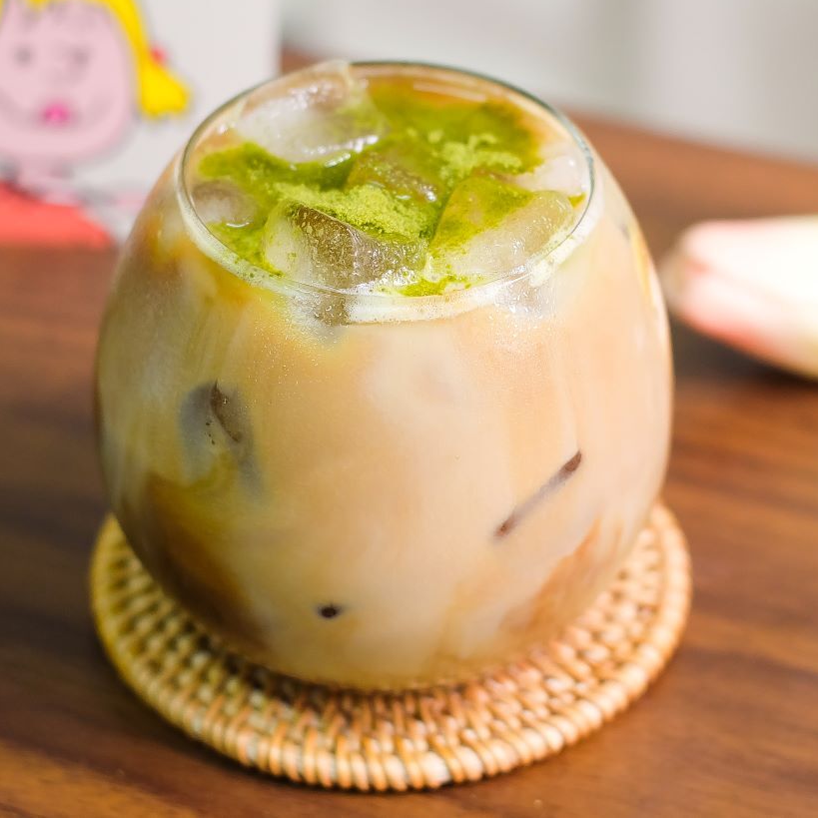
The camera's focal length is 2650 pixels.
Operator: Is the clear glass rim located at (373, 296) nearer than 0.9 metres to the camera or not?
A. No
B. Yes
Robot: B
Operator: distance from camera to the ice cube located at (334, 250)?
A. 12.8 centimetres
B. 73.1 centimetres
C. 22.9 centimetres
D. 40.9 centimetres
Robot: D
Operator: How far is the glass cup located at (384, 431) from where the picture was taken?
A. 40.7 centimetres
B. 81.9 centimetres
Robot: A
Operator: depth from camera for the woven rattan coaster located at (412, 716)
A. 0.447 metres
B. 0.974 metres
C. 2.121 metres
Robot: A
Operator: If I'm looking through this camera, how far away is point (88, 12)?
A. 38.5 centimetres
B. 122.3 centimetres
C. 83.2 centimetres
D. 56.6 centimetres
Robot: D
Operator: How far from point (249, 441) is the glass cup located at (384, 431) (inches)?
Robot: 0.8 inches.
